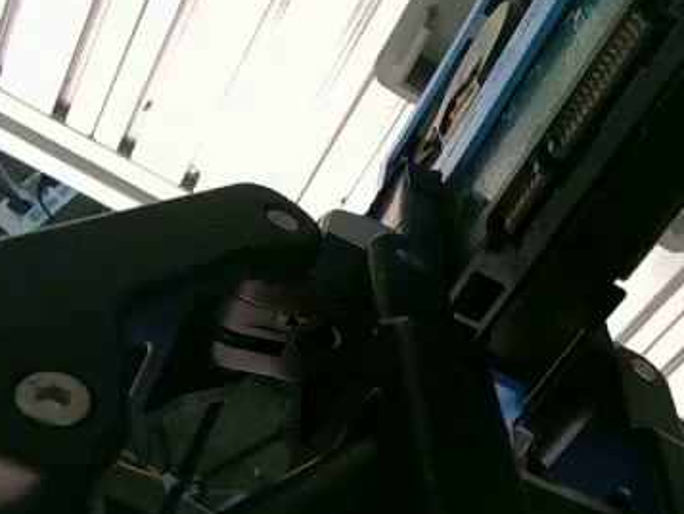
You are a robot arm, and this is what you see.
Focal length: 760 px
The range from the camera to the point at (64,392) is 2.8 inches.
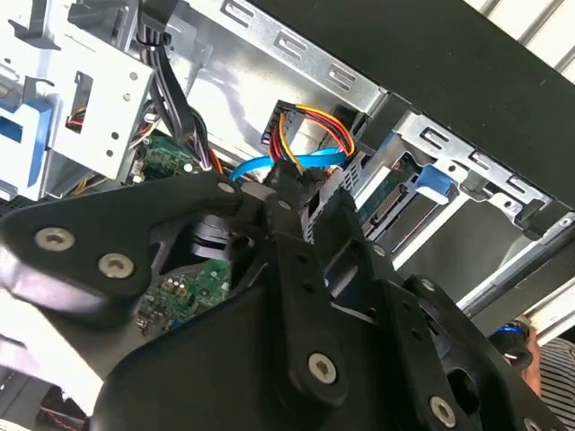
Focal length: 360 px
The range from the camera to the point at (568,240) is 6.5 inches.
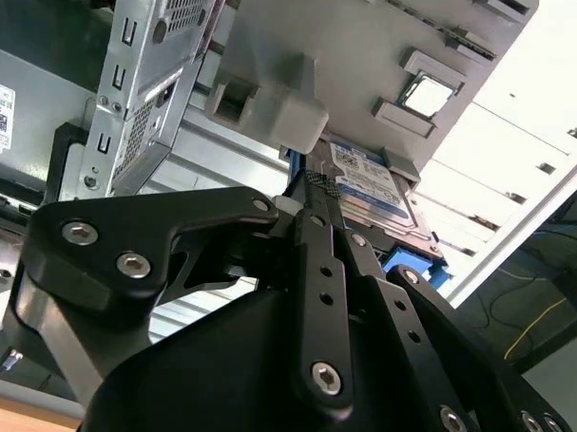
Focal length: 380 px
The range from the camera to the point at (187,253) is 3.8 inches.
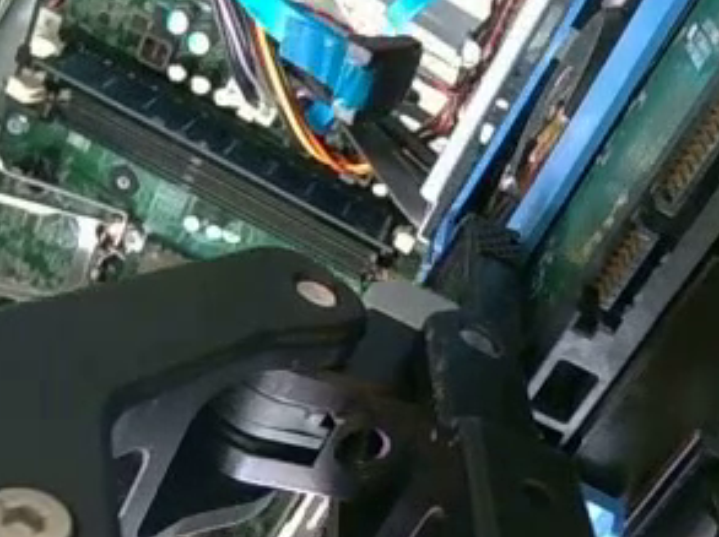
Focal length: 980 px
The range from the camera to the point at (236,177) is 14.8 inches.
